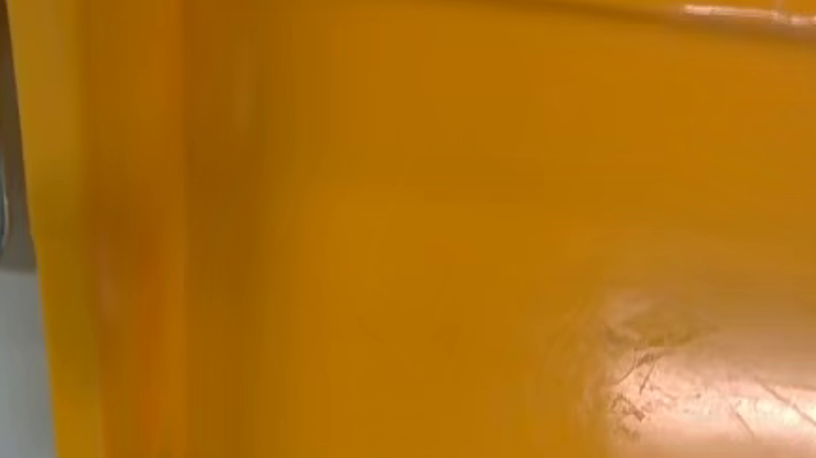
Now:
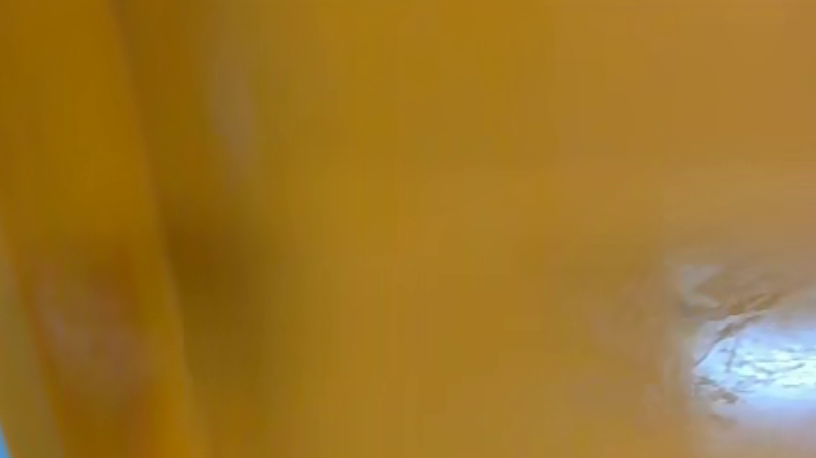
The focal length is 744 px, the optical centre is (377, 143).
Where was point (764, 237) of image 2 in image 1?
[685, 287]
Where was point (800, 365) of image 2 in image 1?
[698, 395]
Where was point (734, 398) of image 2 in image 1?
[642, 416]
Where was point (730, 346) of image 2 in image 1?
[645, 372]
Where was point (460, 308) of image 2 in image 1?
[428, 312]
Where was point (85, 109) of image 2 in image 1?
[149, 108]
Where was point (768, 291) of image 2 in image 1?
[681, 332]
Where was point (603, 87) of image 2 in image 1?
[574, 149]
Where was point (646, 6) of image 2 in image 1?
[619, 91]
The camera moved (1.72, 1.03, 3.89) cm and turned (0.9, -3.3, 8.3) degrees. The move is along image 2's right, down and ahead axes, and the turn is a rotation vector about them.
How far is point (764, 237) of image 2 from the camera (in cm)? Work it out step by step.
In image 1: (685, 287)
Lens distortion: small
Corrected for the turn = (685, 287) rotated by (-0.9, 3.3, -8.3) degrees = (756, 253)
Disparity in y = 253 - 237 = 16 px
Pixels from centre = 253 - 143 = 110 px
Depth = (focal length · move down - pixels from centre · move ahead) / disparity = (744 · 1.03 - 110 · 3.89) / 16 = (766.32 - 427.9) / 16 = 338.42 / 16 = 21.2 cm
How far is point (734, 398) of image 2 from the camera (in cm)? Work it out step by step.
In image 1: (642, 416)
Lens distortion: small
Corrected for the turn = (642, 416) rotated by (-0.9, 3.3, -8.3) degrees = (732, 390)
Disparity in y = 390 - 398 = -8 px, too small to triangulate
Depth by eye ≈ 23.3 cm
